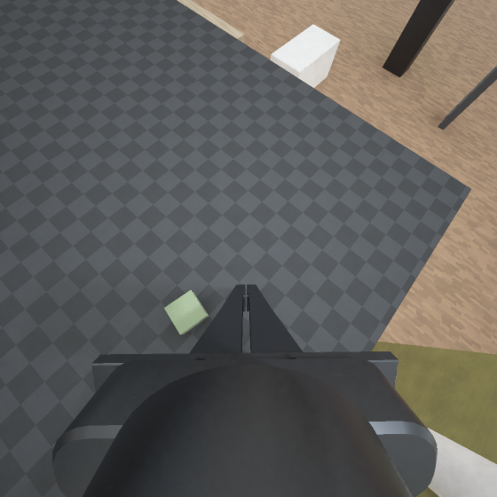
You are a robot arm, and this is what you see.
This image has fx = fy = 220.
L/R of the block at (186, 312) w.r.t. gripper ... Left.
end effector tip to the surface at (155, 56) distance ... 38.5 centimetres.
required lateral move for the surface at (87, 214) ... Left.
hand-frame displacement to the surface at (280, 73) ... Right: 5.4 centimetres, then up: 26.5 centimetres, then forward: 21.3 centimetres.
